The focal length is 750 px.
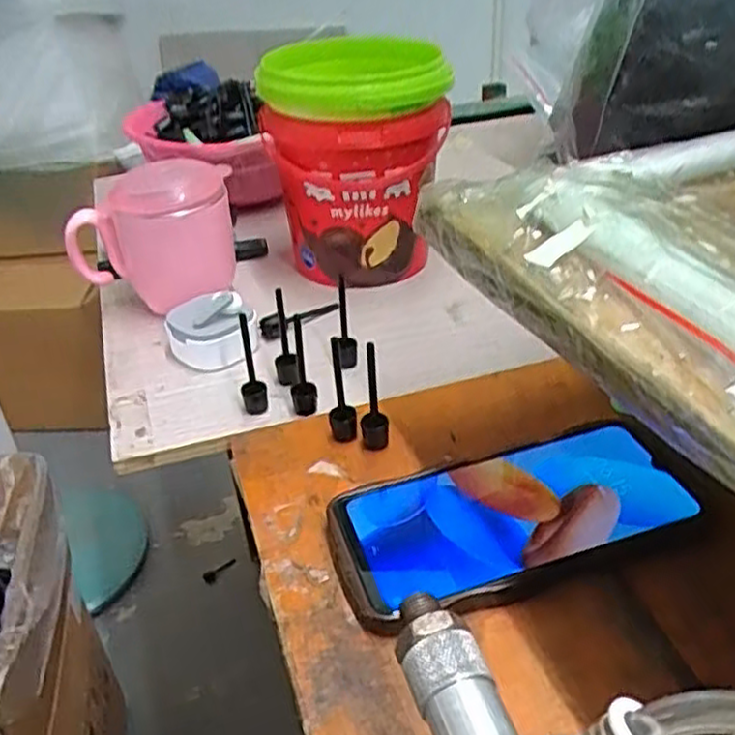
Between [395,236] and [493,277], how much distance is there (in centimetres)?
25.9

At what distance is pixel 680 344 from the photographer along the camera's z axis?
22.3cm

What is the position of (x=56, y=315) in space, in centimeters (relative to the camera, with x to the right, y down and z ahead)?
(-59.7, -9.9, 143.8)

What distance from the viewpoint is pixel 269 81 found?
510 mm

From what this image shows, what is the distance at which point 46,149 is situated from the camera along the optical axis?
1480mm

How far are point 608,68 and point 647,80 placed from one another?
2.3 centimetres

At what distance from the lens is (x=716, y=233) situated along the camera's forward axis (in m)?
0.275

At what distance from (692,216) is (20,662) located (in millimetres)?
599

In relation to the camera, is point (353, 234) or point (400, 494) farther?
point (353, 234)

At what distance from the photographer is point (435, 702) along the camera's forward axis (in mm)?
209

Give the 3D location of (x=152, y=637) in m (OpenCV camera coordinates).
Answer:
(-0.334, 0.420, 1.162)

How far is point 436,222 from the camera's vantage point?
33.9 cm

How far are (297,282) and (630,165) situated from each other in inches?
12.44

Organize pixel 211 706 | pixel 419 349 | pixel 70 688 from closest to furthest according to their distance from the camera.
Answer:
pixel 419 349, pixel 70 688, pixel 211 706

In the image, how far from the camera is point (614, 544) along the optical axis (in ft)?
1.074

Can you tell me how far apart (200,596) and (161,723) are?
208 millimetres

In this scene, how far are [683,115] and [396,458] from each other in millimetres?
249

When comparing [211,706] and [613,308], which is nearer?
[613,308]

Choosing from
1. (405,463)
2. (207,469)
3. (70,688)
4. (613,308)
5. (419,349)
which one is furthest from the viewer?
(207,469)

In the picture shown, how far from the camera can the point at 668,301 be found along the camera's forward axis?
0.770ft

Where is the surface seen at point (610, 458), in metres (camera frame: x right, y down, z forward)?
(0.119, 0.045, 0.368)

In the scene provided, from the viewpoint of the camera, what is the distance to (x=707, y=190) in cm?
32.2

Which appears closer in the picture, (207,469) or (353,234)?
(353,234)
